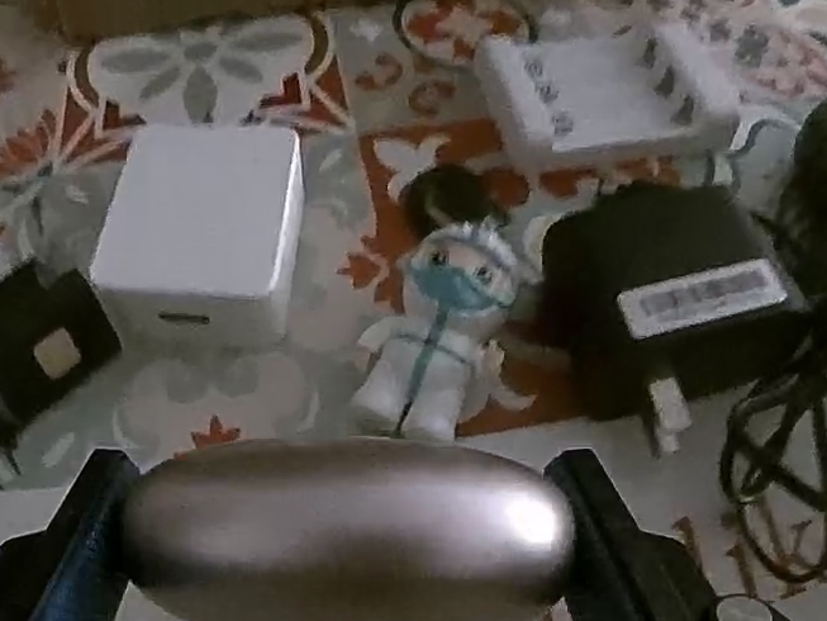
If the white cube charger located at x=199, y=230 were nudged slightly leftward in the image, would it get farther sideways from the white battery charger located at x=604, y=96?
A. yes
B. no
A. yes
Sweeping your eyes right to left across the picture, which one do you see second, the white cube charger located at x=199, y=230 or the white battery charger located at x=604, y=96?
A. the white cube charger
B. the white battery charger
A. the white cube charger
